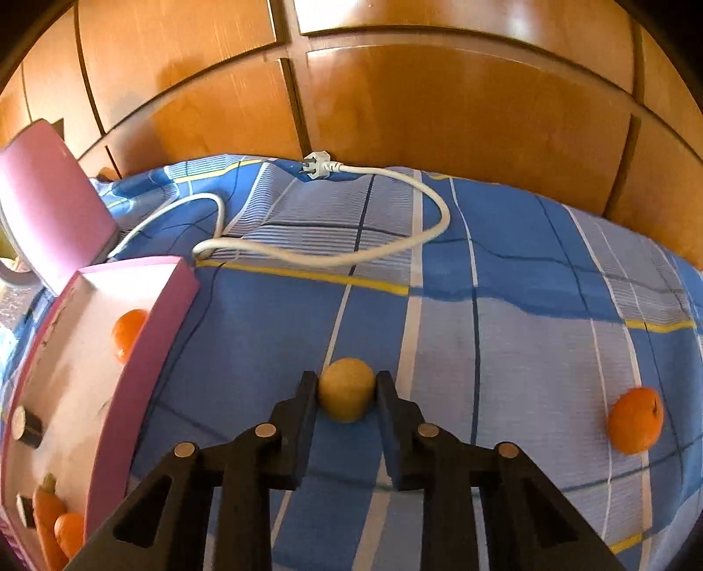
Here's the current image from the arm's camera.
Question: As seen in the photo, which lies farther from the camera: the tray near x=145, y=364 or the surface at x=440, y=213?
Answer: The surface at x=440, y=213.

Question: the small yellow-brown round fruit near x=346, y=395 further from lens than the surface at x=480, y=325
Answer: No.

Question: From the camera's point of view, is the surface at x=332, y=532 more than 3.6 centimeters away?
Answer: Yes.

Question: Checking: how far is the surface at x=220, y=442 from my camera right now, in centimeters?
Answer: Roughly 11.1 centimeters.

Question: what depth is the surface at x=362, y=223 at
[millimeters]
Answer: Roughly 190 millimeters.

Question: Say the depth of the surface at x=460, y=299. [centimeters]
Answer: Roughly 14.8 centimeters.

